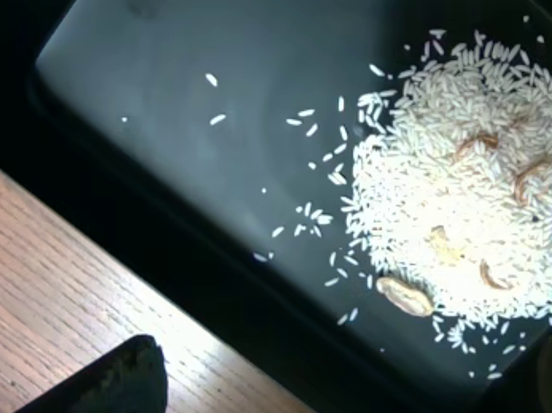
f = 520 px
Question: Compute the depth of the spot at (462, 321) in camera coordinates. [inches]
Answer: 8.9in

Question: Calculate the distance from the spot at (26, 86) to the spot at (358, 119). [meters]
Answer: 0.141m

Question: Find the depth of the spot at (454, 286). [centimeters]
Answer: 22.1cm

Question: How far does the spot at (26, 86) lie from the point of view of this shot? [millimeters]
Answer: 231mm

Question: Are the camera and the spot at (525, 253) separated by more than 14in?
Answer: No

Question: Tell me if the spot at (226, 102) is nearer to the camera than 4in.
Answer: No

